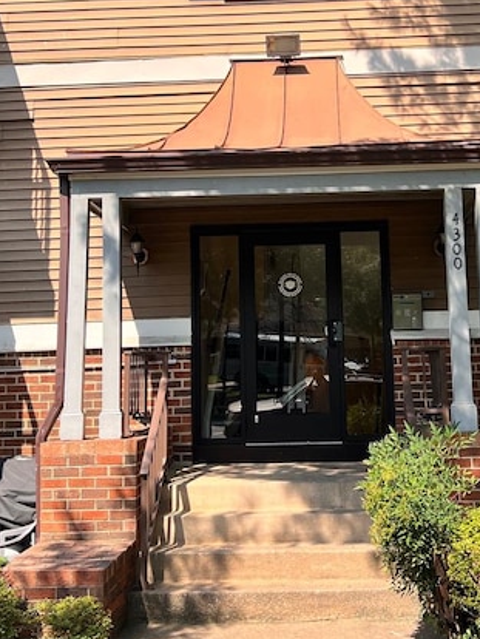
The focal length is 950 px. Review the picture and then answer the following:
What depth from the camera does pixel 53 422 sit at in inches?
294

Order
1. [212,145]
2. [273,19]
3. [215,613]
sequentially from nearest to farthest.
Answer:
1. [215,613]
2. [212,145]
3. [273,19]

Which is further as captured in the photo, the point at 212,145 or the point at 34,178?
the point at 34,178

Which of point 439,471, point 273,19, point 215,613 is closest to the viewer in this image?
point 439,471

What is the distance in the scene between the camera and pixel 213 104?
339 inches

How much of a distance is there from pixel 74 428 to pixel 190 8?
4.35m

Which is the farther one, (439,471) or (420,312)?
(420,312)

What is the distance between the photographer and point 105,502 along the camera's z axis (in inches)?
270

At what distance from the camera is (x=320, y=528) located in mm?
7122

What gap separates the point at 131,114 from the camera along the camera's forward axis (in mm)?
9134

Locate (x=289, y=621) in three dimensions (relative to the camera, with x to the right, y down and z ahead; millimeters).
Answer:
(323, 1922, 6321)

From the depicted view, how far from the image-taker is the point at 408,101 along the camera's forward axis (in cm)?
895

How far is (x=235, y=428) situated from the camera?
29.7ft

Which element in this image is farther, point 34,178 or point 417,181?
point 34,178

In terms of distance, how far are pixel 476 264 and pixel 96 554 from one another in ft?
14.8

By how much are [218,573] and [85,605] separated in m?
1.62

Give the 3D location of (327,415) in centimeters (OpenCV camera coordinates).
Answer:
(82, 89, 897)

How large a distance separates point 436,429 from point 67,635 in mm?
2313

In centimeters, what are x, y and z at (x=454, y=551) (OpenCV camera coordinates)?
(111, 119, 500)

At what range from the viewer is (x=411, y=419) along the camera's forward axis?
801 cm

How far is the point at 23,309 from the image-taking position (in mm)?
9156

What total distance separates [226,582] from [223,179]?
2975 mm

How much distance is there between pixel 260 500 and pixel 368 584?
1.23 metres
